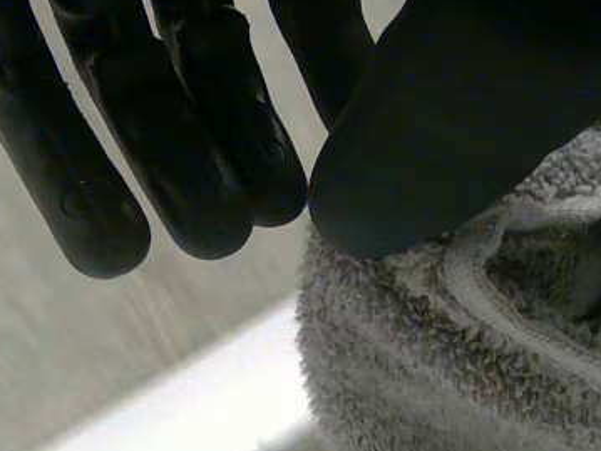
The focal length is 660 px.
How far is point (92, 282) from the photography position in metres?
0.665

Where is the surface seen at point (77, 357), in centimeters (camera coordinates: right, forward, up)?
(-22.7, 65.7, -13.5)

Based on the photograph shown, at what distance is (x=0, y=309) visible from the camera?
0.626m

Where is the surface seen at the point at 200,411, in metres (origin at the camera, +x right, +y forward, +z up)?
(-0.090, 0.579, -0.167)

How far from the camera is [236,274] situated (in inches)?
28.90

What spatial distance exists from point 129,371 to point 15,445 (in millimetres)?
131

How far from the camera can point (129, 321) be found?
681 millimetres

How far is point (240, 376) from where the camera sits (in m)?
0.615

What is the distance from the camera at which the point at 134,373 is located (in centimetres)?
68.2

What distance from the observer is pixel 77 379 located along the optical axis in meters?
0.657

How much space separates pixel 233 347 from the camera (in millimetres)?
689

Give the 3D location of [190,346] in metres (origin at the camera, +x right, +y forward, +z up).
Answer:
(-0.121, 0.710, -0.132)

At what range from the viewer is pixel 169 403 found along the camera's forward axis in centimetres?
62.2
